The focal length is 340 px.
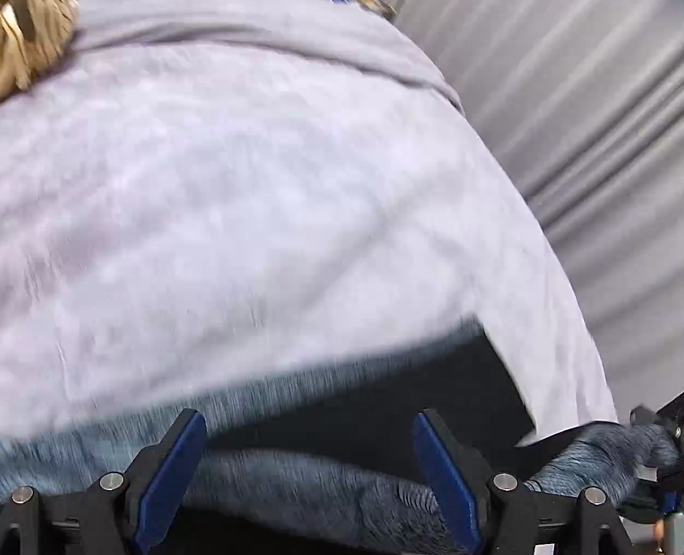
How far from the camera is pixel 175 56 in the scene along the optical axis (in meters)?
0.404

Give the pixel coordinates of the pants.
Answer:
[307,492]

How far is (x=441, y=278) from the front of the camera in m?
0.346

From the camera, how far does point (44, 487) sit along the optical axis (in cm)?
11.5

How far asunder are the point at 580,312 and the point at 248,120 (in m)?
0.589

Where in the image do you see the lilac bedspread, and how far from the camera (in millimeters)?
[197,198], 269 millimeters

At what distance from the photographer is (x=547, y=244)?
0.509 meters

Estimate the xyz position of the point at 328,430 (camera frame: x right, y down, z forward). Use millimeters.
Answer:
(-8, 107, 220)

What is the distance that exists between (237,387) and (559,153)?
0.652 metres

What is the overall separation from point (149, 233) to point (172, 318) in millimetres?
77

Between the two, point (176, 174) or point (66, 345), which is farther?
point (176, 174)

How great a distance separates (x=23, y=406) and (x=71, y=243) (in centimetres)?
13.2

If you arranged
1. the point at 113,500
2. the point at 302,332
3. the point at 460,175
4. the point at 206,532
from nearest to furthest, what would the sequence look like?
the point at 113,500 < the point at 206,532 < the point at 302,332 < the point at 460,175

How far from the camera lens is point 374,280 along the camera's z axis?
0.302 m

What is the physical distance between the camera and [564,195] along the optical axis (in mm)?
522

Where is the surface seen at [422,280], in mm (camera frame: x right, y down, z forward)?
(80, 2, 330)

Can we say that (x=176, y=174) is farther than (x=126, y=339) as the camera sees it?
Yes

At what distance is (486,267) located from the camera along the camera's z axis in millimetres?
393

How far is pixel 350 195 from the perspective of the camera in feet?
1.104
